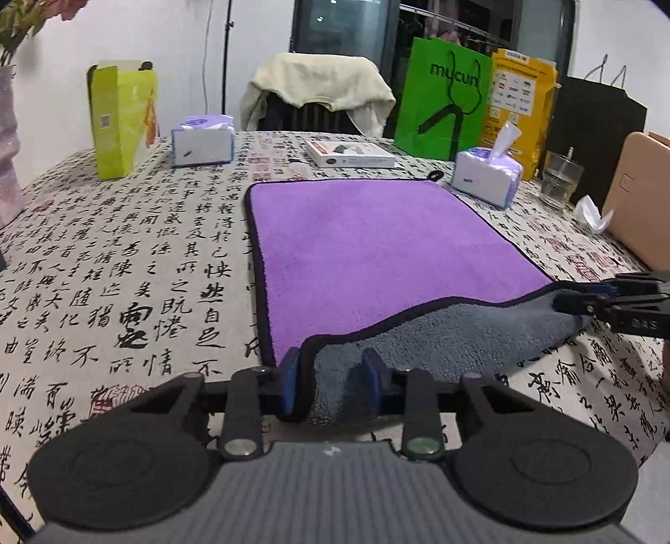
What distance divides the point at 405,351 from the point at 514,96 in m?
0.704

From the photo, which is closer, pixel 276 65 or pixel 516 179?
pixel 516 179

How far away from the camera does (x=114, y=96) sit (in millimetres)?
310

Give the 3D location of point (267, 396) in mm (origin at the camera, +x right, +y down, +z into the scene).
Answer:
(-20, 36, 90)

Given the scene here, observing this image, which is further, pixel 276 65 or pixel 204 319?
pixel 276 65

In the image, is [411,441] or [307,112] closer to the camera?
[411,441]

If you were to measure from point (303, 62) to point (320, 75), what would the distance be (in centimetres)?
9.8

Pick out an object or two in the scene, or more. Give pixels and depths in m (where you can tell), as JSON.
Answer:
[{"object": "flat white box", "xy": [350, 154], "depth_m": 0.470}, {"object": "tissue pack", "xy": [488, 176], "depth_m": 0.417}, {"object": "green carton", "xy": [119, 121], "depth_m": 0.339}, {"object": "glass", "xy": [559, 180]}, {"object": "purple towel", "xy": [369, 239], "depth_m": 0.286}]

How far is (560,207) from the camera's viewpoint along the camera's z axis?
48.6 centimetres

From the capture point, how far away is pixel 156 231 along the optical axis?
0.273m

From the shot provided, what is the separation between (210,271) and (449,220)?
26.6 centimetres

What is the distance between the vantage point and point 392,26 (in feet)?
5.092

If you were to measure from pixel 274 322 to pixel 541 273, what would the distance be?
276 millimetres

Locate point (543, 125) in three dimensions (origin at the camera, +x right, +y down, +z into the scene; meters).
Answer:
(0.506, -0.368, 0.561)

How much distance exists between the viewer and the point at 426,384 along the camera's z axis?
0.089 meters

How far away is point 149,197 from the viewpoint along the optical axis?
0.335 meters

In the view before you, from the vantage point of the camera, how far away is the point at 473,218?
0.364 metres

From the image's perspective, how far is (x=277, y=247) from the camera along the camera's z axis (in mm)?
256
